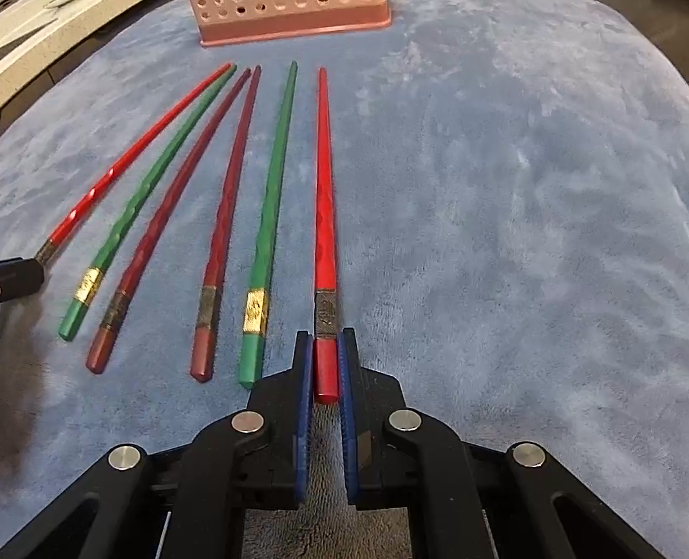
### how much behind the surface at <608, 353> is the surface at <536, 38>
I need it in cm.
14.4 cm, approximately.

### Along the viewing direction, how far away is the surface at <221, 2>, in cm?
Looks like 28.5 cm.

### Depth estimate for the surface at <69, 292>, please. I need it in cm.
Around 17.2 cm.

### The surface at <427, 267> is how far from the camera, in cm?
16.0 cm from the camera.

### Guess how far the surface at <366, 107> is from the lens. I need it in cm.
Maybe 22.8 cm.

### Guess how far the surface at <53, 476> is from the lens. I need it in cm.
That's 11.9 cm.

